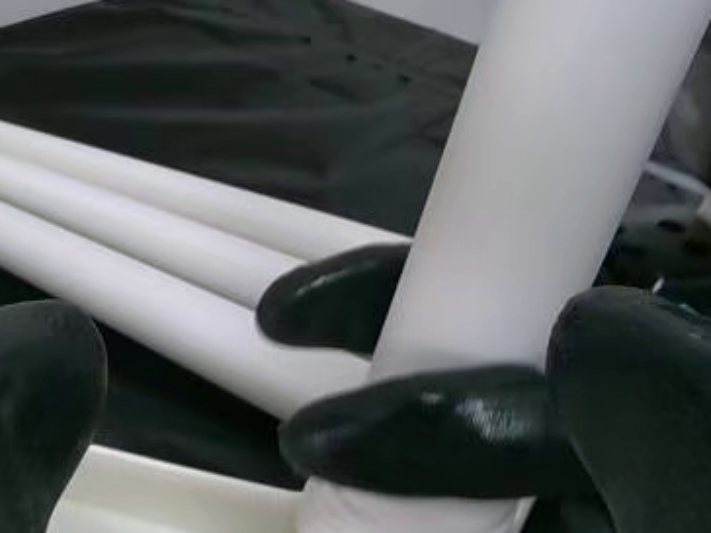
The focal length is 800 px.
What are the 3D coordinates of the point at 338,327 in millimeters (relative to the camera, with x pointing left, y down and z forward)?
(5, 15, 201)

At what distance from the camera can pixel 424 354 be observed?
0.18 metres

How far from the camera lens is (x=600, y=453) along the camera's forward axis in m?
0.10

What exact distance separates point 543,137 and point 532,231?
0.02 metres

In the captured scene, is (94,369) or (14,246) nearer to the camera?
(94,369)

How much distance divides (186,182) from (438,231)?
24.2cm

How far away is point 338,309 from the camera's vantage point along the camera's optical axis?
199 millimetres

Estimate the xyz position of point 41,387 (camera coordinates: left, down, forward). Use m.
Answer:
(0.033, 0.013, 0.080)

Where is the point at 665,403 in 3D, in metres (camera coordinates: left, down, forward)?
(-0.029, 0.013, 0.079)

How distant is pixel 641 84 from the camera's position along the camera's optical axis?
0.15 meters

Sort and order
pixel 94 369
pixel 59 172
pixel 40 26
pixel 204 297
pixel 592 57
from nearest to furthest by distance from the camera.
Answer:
pixel 94 369 < pixel 592 57 < pixel 204 297 < pixel 59 172 < pixel 40 26

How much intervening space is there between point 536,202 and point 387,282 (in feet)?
0.17

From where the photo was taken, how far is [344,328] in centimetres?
20.2

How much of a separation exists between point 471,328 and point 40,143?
0.32 m

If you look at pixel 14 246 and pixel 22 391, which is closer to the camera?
pixel 22 391

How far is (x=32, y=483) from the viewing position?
0.250 ft

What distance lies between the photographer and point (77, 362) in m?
0.09

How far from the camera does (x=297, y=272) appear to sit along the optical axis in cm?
20.4

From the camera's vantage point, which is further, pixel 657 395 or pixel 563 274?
pixel 563 274

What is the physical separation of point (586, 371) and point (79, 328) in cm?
6.0

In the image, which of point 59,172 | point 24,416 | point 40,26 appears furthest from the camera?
point 40,26

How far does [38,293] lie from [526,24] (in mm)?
280

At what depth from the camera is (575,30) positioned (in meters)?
0.14
